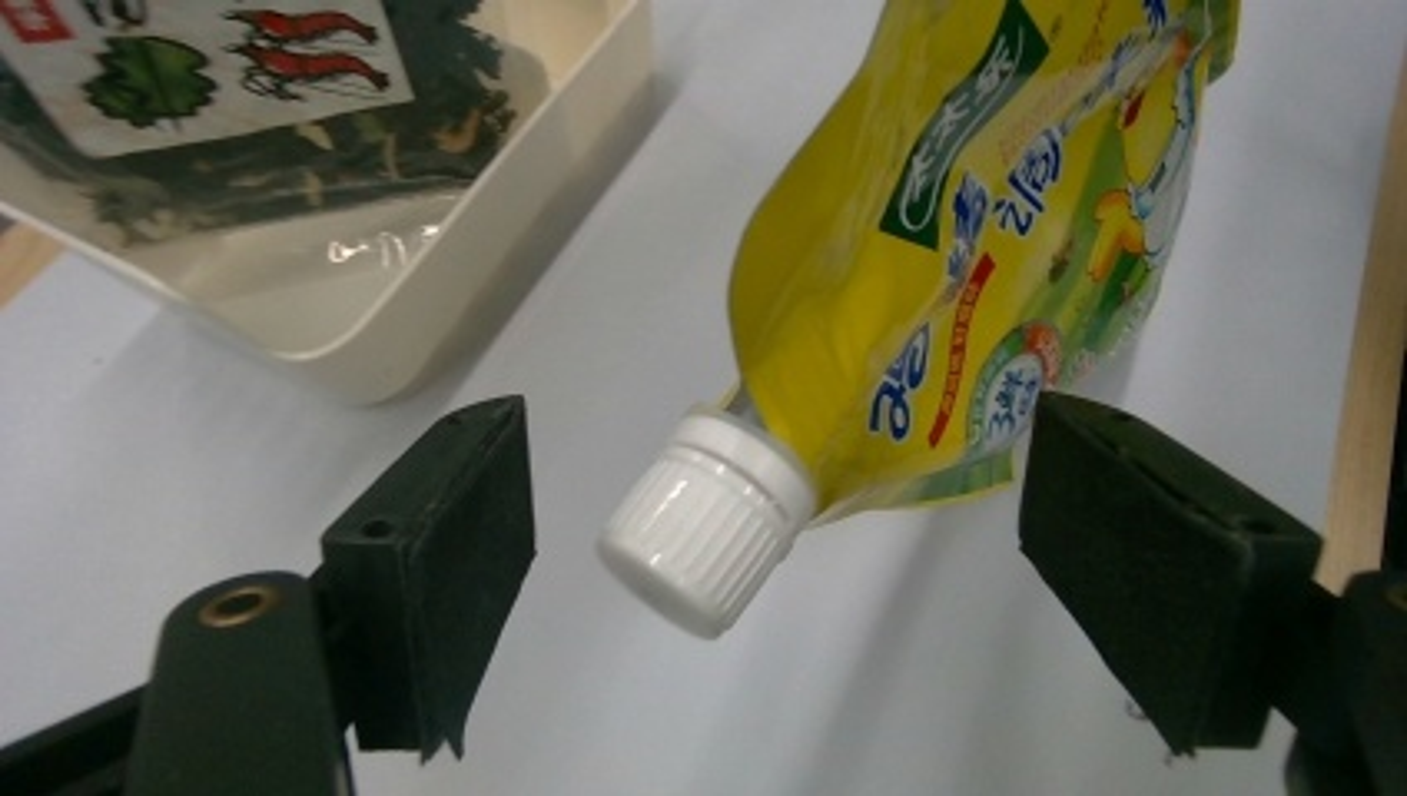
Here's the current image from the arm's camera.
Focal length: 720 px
To drag the box near (313, 313) toward the centre of the photo, which way should it be pulled, right or left?
=> Right.
Were the photo reflected across its horizontal midline, where would the box near (313, 313) end up, right or left?
=> Left.
